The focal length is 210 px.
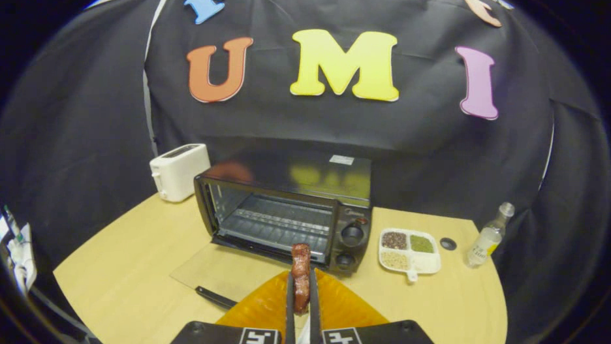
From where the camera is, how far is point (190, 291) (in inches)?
11.89

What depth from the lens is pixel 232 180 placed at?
0.37m

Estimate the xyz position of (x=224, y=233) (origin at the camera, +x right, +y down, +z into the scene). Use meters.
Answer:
(-0.184, 0.156, 0.430)

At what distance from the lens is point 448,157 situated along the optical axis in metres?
0.60

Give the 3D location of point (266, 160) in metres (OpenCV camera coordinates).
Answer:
(-0.089, -0.029, 0.469)

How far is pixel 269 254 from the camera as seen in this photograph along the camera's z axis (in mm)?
398

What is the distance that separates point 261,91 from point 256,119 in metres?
0.12

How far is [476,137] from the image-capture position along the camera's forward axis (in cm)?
53.5

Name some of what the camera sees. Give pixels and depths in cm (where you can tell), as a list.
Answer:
- sausage (301, 277)
- orange plate (337, 307): 8.7 cm
- toaster oven (284, 215): 50.2 cm
- table (141, 258): 35.8 cm

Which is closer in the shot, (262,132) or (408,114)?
(408,114)

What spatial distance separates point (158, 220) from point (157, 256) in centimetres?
18.0

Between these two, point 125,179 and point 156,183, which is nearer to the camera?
point 156,183

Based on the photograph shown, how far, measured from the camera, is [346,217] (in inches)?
12.17

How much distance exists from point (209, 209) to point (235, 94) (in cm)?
52.5

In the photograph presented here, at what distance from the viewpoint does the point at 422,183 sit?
0.66 meters

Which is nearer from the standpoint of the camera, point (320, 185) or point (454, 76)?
point (320, 185)

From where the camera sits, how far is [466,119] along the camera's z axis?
52.7 cm
